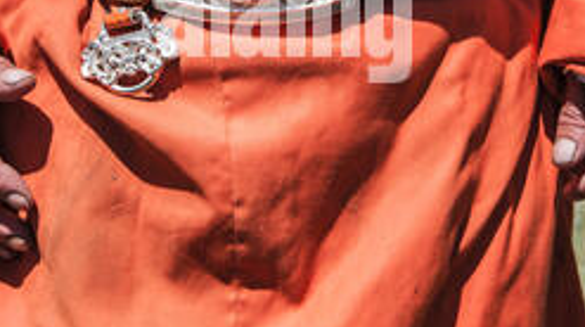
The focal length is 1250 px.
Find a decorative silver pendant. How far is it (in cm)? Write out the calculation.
Pixel: (129, 55)
Edges: (81, 74), (174, 39)
Size in the image = √((174 − 81)² + (74 − 39)²) = 99 px
Physical size ≈ 6.1 cm
Distance from the camera = focal length × physical size ÷ size in the image = 1250 × 6.1 ÷ 99 = 77.0 cm
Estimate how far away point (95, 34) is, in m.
0.787
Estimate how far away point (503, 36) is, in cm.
82.4
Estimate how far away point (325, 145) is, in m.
0.761
